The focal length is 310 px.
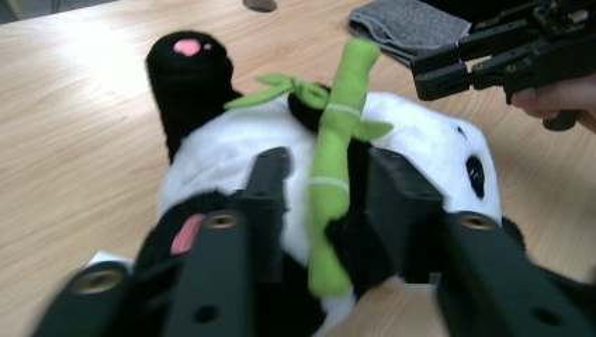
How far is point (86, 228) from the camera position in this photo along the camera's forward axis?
0.697ft

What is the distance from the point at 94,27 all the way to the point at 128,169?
0.207 m

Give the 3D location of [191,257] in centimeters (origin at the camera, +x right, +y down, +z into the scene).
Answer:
(-2.1, 1.8, 6.1)

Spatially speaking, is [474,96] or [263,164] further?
[474,96]

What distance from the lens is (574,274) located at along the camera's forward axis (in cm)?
26.2

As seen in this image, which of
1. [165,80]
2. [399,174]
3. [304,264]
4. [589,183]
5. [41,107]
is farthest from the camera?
[589,183]

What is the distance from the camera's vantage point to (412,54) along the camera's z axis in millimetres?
413

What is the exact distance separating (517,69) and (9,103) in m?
0.403

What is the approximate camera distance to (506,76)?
213 mm

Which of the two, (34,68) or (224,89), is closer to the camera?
(224,89)

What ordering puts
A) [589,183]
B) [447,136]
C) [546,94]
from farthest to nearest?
[589,183] > [546,94] > [447,136]

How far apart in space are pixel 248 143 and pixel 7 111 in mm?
240

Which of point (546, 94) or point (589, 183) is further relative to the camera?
point (589, 183)

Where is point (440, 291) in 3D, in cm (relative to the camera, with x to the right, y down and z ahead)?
(3.4, 3.0, 7.3)

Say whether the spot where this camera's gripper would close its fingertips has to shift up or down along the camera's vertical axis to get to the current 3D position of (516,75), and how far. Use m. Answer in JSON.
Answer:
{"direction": "up", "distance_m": 0.066}

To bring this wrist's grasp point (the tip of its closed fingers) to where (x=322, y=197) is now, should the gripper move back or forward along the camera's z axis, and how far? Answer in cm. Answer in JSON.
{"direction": "forward", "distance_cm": 2.6}

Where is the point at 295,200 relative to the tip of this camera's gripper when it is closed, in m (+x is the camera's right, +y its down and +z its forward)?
(-0.011, 0.013, 0.035)

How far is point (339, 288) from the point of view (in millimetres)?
125

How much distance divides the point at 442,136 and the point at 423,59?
4.74 inches

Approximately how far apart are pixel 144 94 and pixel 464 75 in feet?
0.933

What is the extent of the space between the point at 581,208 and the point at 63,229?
0.460m

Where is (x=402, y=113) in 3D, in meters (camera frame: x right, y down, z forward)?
(0.065, -0.035, 0.190)

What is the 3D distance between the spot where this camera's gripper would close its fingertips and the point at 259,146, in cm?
6.1

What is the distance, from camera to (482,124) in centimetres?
35.8

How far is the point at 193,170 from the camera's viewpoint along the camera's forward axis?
16.4 centimetres

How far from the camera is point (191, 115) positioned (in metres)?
0.170

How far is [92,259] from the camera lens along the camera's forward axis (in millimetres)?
202
